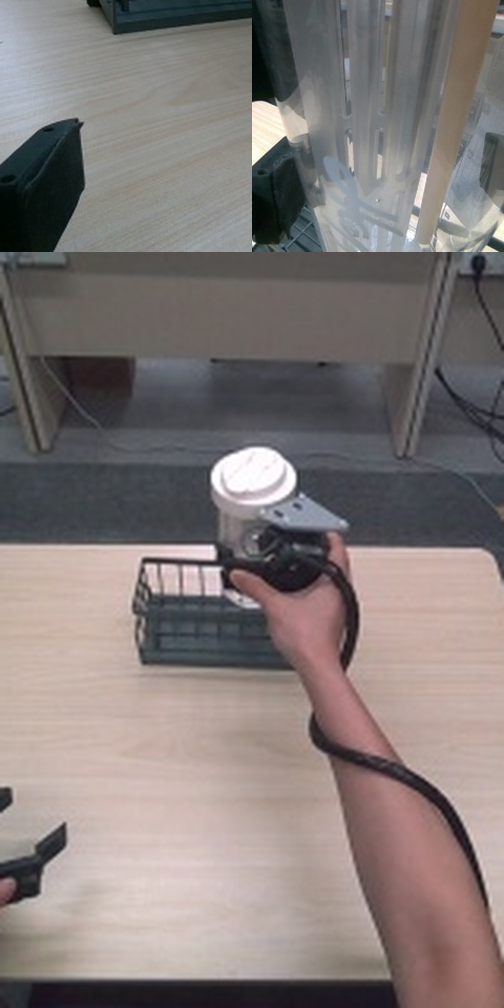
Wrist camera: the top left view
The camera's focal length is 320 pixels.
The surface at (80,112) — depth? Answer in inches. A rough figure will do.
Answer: The depth is 9 in.
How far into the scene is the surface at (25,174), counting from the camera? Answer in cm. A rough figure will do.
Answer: 7 cm or so.
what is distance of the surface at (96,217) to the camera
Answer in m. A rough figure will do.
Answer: It's roughly 0.16 m from the lens.
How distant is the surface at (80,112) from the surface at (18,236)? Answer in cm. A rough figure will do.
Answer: Around 16 cm, point to point.
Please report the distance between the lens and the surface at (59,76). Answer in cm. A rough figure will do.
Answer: 27 cm.
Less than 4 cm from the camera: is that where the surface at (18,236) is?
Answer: No.
